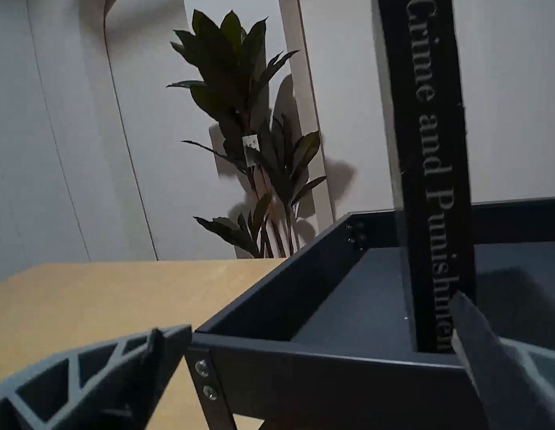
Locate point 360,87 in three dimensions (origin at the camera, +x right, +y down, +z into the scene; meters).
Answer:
(0.365, -0.573, 1.706)

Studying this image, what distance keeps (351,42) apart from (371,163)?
1.804 ft

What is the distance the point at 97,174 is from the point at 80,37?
797 millimetres

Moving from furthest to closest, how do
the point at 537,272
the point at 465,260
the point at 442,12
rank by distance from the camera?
the point at 537,272 → the point at 465,260 → the point at 442,12

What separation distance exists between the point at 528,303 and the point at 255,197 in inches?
57.76

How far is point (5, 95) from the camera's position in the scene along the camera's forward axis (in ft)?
7.159

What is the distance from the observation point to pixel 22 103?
2.280 m

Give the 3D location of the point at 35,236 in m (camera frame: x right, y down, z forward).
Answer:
(-1.464, 0.127, 2.316)

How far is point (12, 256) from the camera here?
218.1 centimetres

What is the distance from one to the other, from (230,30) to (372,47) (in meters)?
0.624

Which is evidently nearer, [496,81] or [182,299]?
[182,299]

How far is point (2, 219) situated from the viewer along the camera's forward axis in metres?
2.149

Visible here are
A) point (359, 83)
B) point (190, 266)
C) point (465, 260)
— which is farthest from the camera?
point (359, 83)

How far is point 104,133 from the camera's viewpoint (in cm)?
231.1

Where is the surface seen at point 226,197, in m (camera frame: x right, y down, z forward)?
(-0.263, -0.089, 1.973)

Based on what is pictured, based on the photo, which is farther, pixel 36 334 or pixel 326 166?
pixel 326 166

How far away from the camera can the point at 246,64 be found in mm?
1526

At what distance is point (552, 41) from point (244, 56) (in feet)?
3.652

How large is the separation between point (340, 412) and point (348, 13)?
1.767m

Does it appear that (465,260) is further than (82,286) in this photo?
No

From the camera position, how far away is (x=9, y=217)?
218.6 cm

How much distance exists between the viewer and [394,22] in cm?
19.6

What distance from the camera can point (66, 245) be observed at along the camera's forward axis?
2.491m
